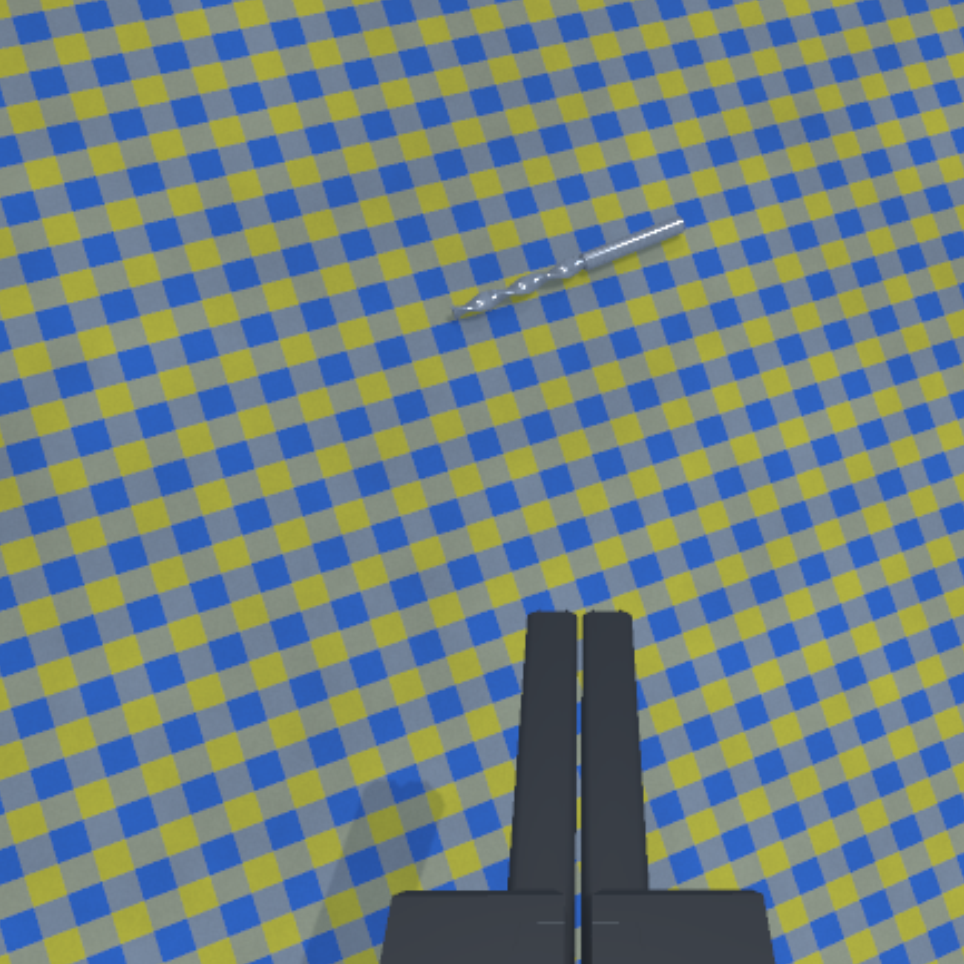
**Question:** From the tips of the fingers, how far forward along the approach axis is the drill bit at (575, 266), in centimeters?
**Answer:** 11.7 cm

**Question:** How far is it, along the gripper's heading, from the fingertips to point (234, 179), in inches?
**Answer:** 4.9 in

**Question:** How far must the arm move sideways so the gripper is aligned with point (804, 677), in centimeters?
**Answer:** right: 5.8 cm

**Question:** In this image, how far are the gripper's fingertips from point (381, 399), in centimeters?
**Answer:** 10.4 cm

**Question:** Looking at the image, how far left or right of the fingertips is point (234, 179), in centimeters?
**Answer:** left: 8.5 cm

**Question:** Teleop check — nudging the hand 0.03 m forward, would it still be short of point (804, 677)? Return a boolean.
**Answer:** true

